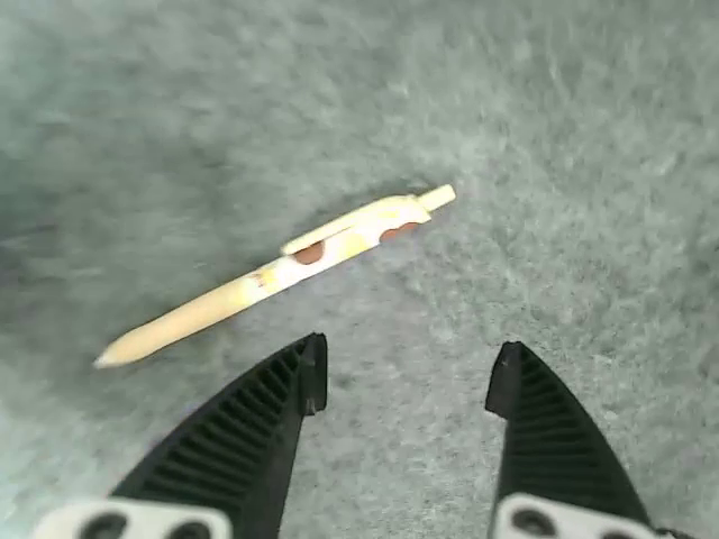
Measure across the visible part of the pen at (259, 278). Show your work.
Physical size ≈ 15.2 cm
Edges: (98, 357), (450, 186)
Size in the image = √((450 - 98)² + (357 - 186)²) = 391 px
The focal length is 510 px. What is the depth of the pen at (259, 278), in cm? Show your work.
Depth = focal length × physical size / size in the image = 510 × 15.2 / 391 = 19.8 cm
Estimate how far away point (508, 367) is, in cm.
11.7
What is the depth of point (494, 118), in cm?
16.6
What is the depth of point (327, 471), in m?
0.229
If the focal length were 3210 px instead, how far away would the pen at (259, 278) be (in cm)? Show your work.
Depth = focal length × physical size / size in the image = 3210 × 15.2 / 391 = 124.8 cm
